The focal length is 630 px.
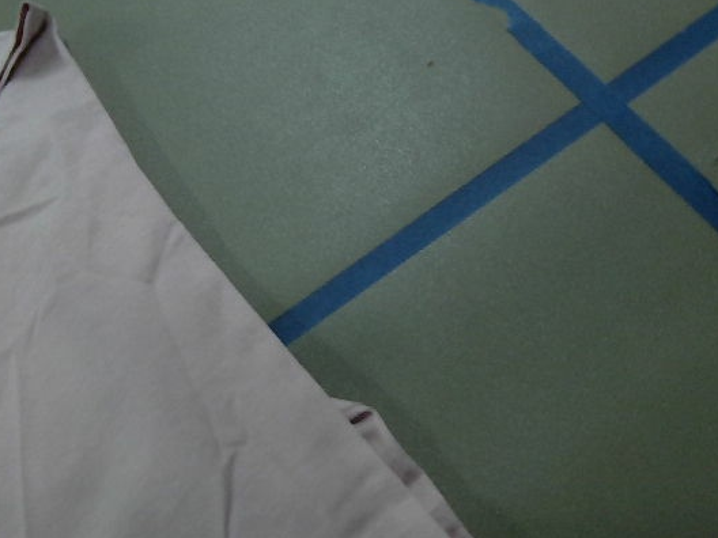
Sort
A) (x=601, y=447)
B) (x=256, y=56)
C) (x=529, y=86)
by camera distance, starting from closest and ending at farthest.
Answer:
(x=601, y=447)
(x=529, y=86)
(x=256, y=56)

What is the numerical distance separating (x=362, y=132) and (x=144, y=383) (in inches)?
4.51

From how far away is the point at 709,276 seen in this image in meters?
0.184

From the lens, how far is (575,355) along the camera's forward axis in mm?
185

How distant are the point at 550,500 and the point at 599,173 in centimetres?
10.2

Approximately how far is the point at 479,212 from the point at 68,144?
160mm

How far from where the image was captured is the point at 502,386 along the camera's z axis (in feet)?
0.610

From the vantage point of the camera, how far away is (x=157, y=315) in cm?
21.3

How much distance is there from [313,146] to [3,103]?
0.445 ft

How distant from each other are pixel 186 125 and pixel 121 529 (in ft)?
0.477

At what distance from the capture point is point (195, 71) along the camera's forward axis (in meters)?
0.253

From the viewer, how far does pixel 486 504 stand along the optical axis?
176mm

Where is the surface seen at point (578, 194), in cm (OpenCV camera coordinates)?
(7.0, -2.4, 20.1)

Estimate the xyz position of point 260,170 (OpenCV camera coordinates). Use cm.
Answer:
(-3.6, -3.6, 23.0)

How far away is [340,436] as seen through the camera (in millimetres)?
190

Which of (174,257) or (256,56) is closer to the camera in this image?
(174,257)

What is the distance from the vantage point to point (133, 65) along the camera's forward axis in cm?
26.0

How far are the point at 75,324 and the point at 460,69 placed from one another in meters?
0.163

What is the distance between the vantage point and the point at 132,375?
0.687ft

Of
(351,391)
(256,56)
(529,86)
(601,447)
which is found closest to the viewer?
(601,447)

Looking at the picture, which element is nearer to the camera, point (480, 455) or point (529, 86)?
point (480, 455)

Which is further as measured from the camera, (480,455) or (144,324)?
(144,324)

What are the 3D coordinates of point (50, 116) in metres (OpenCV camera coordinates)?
(-0.123, -0.061, 0.251)
